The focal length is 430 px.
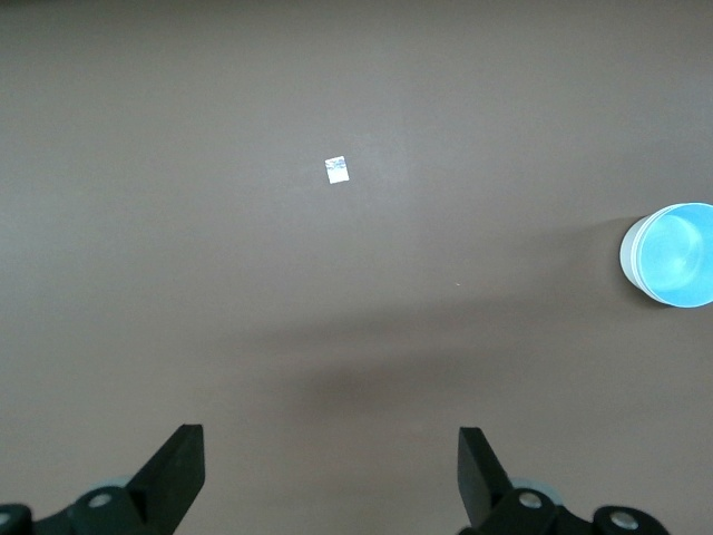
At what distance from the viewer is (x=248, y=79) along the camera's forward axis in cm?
52.7

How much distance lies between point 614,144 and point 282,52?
423mm

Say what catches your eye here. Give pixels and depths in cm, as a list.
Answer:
- small pale tag (337, 169): 53.6 cm
- blue bowl (675, 254): 52.8 cm

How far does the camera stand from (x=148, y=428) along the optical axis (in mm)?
572

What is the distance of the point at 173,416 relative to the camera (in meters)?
0.57

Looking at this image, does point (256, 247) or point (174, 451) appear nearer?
point (174, 451)

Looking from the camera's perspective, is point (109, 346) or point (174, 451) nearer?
point (174, 451)

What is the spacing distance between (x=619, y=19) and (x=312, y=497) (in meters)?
0.72

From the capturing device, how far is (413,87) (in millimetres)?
525

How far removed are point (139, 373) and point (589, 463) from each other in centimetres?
60.5

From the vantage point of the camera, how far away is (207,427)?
0.57 meters

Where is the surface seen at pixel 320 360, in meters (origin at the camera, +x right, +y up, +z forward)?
(-0.051, -0.114, 0.559)

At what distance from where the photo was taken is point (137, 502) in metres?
0.11

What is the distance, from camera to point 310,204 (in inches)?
21.27

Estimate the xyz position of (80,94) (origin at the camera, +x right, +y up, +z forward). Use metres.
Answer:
(-0.347, 0.222, 0.532)

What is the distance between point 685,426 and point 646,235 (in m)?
0.26

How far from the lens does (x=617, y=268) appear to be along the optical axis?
0.54 m

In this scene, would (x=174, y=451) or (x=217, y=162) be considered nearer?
(x=174, y=451)
